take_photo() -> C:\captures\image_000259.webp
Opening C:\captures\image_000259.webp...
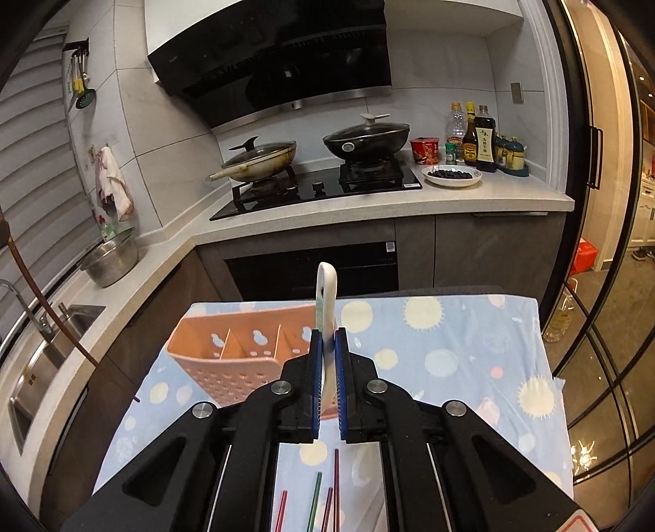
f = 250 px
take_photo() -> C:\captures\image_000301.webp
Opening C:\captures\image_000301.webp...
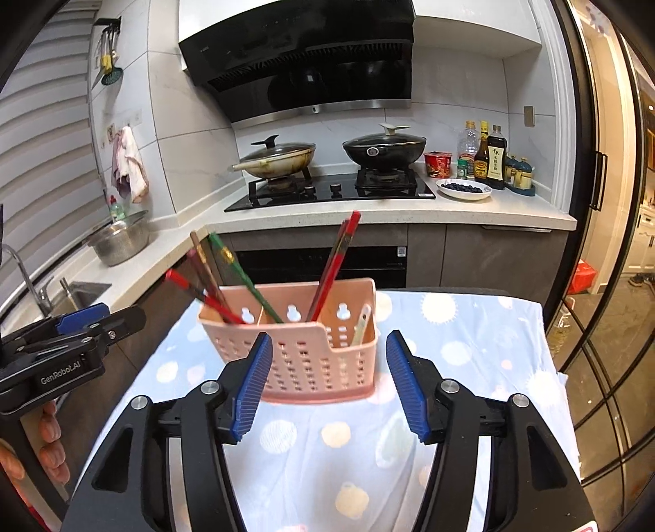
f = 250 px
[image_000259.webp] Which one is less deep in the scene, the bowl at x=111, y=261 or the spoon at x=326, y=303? The spoon sits closer.
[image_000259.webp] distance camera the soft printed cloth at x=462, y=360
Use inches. The camera is 12.2 inches from the soft printed cloth at x=462, y=360.
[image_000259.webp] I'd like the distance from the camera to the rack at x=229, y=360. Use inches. 8.2 inches or so.
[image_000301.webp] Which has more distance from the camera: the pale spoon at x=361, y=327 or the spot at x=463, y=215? Looks like the spot at x=463, y=215.
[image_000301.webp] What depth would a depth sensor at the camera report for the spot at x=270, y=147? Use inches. The camera is 35.6 inches from the spot at x=270, y=147.
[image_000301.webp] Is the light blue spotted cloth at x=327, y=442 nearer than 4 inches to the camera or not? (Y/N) N
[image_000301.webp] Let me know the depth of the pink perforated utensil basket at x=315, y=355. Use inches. Approximately 9.7 inches.
